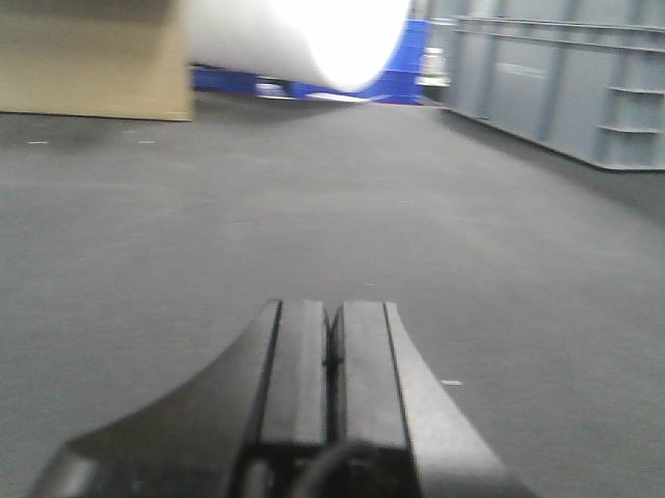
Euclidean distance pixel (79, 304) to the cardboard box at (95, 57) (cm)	64.3
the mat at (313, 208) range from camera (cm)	59.4
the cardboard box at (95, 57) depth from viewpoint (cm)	87.6
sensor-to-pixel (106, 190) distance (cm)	58.8
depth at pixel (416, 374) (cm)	8.5
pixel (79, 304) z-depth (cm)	37.3
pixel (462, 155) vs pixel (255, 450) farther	pixel (462, 155)
